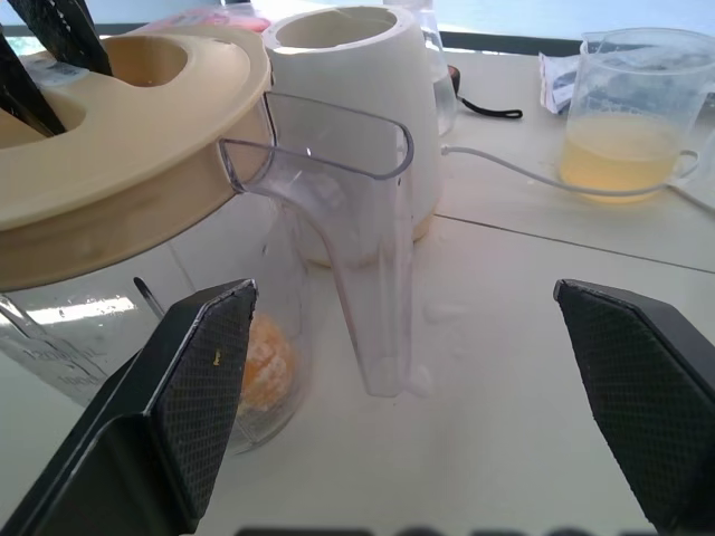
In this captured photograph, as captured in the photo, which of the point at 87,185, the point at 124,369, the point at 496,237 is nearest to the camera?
the point at 124,369

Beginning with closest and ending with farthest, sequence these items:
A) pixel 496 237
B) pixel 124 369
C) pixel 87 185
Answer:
pixel 124 369 → pixel 87 185 → pixel 496 237

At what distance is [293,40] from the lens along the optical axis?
0.303 m

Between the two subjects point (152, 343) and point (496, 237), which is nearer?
point (152, 343)

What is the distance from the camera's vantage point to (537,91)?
494 mm

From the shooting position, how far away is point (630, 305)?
0.250 ft

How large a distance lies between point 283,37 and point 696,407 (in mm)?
313

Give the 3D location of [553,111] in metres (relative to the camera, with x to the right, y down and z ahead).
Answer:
(0.205, -0.160, 0.447)

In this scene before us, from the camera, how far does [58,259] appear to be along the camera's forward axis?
0.355ft

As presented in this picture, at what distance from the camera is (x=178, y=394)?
0.062 meters

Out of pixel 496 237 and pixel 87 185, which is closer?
pixel 87 185

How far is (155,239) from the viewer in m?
0.118

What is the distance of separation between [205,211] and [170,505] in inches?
3.19

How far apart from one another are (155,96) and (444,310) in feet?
0.700

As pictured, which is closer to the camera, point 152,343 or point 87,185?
point 152,343

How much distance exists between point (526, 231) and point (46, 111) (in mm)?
303

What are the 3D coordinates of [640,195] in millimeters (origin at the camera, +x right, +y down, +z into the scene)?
(226, -56, 343)

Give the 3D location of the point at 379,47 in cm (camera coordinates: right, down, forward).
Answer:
(1.5, -12.6, 25.1)

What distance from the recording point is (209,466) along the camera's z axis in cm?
7.1

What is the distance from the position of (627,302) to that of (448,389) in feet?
0.584

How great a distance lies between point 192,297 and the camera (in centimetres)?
8.2

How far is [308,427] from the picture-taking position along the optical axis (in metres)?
0.239
